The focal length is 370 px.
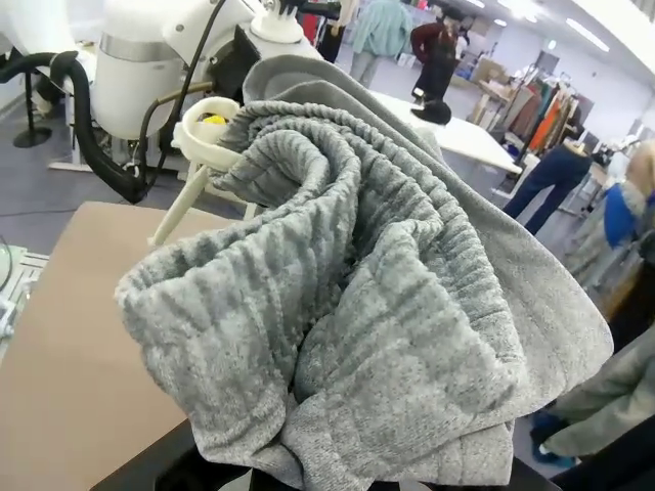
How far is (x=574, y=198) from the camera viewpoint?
13.623ft

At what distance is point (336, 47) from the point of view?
4265 millimetres

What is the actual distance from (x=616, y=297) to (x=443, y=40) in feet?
9.246

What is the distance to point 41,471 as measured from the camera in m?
0.349

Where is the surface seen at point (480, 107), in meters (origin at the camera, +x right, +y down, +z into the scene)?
(1.984, -1.929, 4.317)

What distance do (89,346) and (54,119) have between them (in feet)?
10.148

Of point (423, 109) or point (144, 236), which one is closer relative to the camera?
point (144, 236)

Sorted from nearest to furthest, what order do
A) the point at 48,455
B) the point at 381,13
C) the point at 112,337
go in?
the point at 48,455 → the point at 112,337 → the point at 381,13

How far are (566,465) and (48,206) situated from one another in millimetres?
3350

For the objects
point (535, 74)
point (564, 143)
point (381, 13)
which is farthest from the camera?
point (535, 74)

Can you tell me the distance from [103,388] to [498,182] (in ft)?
13.690

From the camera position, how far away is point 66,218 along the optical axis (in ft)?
5.827

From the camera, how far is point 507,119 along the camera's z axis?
4353 millimetres

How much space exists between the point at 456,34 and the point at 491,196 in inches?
69.75

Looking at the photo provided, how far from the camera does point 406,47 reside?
3.332 metres

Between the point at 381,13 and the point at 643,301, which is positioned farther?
the point at 381,13

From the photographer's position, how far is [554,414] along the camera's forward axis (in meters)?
1.702

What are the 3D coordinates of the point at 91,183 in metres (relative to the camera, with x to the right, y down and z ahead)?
(-1.544, -0.467, 2.044)

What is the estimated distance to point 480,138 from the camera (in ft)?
6.804

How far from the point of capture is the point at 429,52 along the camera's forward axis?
10.626ft

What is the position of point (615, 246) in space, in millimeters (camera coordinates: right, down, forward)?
(1864, -61, 1902)

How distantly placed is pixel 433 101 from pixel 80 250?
1882 mm
